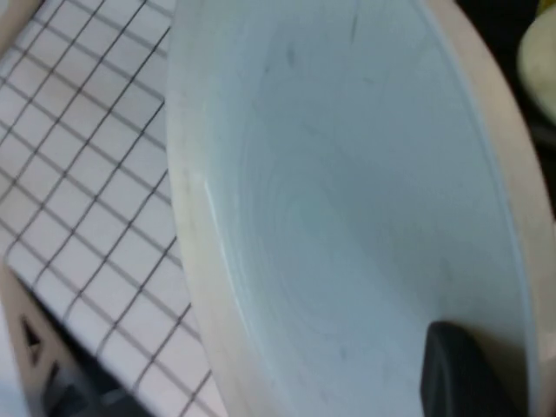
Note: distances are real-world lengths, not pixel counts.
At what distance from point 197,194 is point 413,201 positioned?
133mm

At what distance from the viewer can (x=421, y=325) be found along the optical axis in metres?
0.140

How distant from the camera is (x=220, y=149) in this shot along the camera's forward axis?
22.6cm

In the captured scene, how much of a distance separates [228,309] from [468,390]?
0.167 meters

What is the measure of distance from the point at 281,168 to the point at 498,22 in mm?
291

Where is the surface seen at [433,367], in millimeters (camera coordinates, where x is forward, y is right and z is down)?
(106, 33, 31)

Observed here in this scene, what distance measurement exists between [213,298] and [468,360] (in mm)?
164

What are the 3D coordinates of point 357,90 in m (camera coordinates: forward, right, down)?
(0.137, 0.023, -0.032)

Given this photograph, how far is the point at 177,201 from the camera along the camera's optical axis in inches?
9.64

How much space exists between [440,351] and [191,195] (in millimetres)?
162

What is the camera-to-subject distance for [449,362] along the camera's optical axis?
9.5 centimetres

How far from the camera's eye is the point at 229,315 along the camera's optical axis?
0.801 feet

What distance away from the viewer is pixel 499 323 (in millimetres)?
106

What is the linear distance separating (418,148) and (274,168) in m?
0.082

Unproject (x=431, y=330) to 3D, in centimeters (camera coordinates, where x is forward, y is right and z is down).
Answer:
(11.1, 3.4, 2.4)

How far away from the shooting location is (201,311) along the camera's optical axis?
246mm

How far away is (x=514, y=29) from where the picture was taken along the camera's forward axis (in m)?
0.387

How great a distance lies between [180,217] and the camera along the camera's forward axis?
24.6cm
